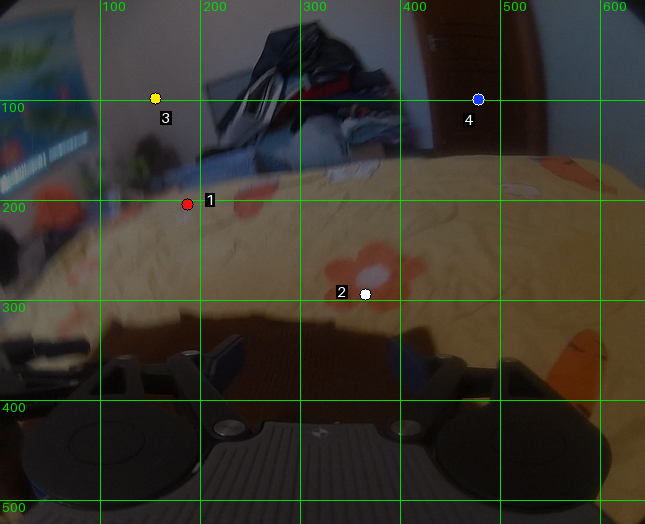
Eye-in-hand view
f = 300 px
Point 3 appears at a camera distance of 2.183 m.
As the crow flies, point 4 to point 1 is 2.203 m.
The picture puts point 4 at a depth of 1.762 m.
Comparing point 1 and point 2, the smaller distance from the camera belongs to point 2.
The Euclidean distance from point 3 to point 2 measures 2.972 m.
